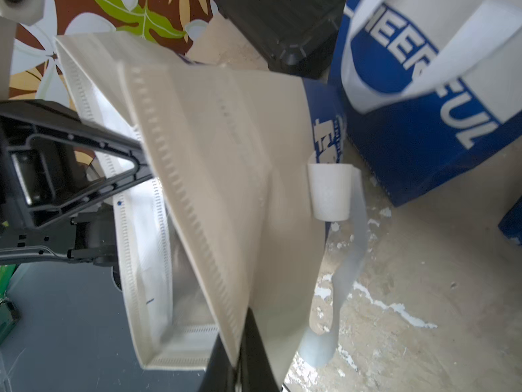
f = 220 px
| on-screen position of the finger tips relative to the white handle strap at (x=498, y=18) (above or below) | below |
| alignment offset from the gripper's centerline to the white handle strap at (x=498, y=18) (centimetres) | 16 to the right, 12 up |
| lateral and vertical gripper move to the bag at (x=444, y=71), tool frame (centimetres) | 15 to the right, 9 up |
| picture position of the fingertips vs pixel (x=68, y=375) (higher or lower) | higher |
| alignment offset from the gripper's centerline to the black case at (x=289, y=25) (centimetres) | 9 to the right, 16 up |
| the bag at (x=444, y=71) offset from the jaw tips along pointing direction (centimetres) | 12 |
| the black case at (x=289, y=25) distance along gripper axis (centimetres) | 40 |
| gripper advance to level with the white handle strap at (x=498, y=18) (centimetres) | 11 |
